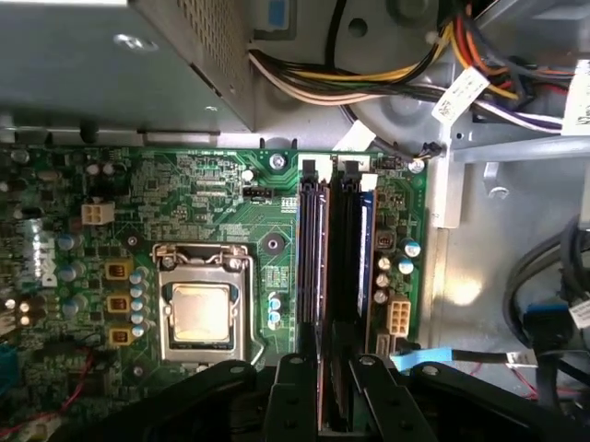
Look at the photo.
I need the width of the square silver chip. Answer: To fit around the square silver chip, the fingers should spread 3.1 centimetres.
